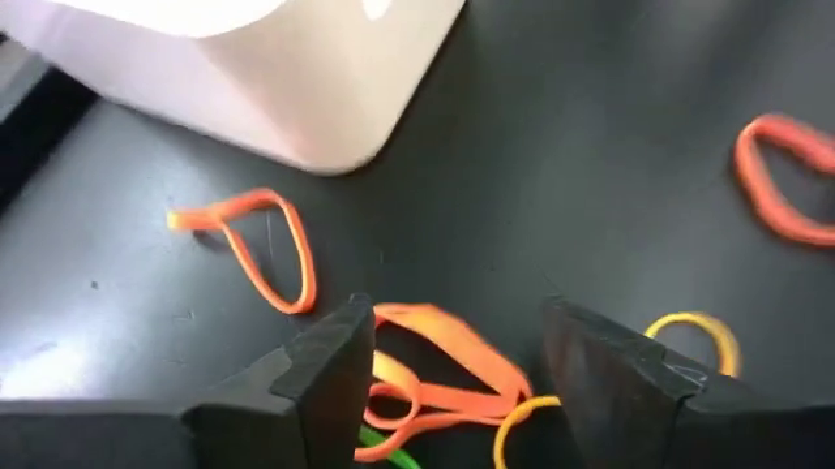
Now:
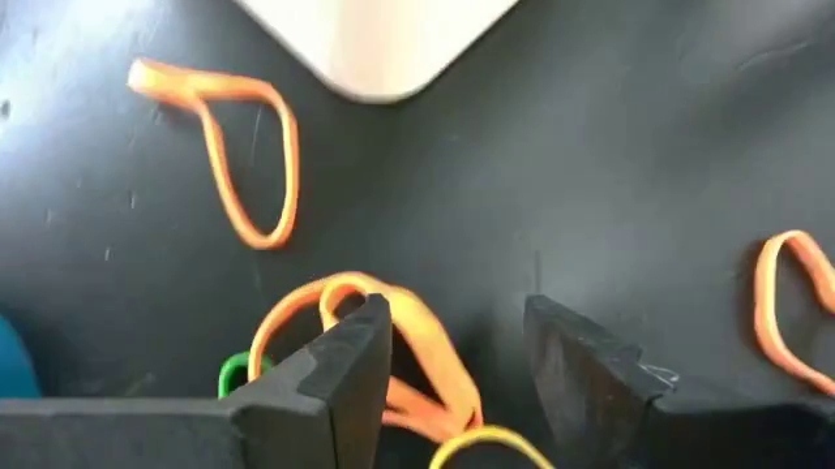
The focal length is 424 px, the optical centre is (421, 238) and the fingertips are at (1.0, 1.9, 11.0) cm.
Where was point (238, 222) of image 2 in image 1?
[271, 300]
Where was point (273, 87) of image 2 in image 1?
[272, 192]
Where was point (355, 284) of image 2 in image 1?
[381, 314]
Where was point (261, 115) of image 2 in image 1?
[270, 216]
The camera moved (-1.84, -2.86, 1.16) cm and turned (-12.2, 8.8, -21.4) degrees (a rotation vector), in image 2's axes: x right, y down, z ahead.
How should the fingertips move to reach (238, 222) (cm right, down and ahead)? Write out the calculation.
Same point in image 1: (271, 300)
Lens distortion: small
Without the rotation = (271, 300) rotated by (12.2, -8.8, 21.4) degrees = (197, 136)
Disparity in y = 136 − 222 = -86 px
Pixels from centre = 136 − 238 = -102 px
Depth = (focal length × move down − pixels from centre × move ahead) / disparity = (424 × (-2.86) − (-102) × 1.16) / (-86) = (-1212.64 − (-118.32)) / (-86) = -1094.32 / (-86) = 12.7 cm
Right of the camera = (x − centre x) × depth / focal length = (238 − 421) × 12.7 / 424 = -5.5 cm
Down from the camera = (y − centre y) × depth / focal length = (222 − 238) × 12.7 / 424 = -0.5 cm
Offset = (right, down, depth) − fingertips = (-5.5, -0.5, 12.7) − (1.0, 1.9, 11.0) = (-6.5, -2.4, 1.7) cm
Between the fingers? no
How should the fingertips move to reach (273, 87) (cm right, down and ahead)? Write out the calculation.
Same point in image 1: (272, 192)
Lens distortion: small
Without the rotation = (272, 192) rotated by (12.2, -8.8, 21.4) degrees = (233, 20)
Disparity in y = 20 − 87 = -67 px
Pixels from centre = 20 − 238 = -218 px
Depth = (focal length × move down − pixels from centre × move ahead) / disparity = (424 × (-2.86) − (-218) × 1.16) / (-67) = (-1212.64 − (-252.88)) / (-67) = -959.76 / (-67) = 14.3 cm
Right of the camera = (x − centre x) × depth / focal length = (273 − 421) × 14.3 / 424 = -5.0 cm
Down from the camera = (y − centre y) × depth / focal length = (87 − 238) × 14.3 / 424 = -5.1 cm
Offset = (right, down, depth) − fingertips = (-5.0, -5.1, 14.3) − (1.0, 1.9, 11.0) = (-6.0, -7.0, 3.3) cm
Between the fingers? no
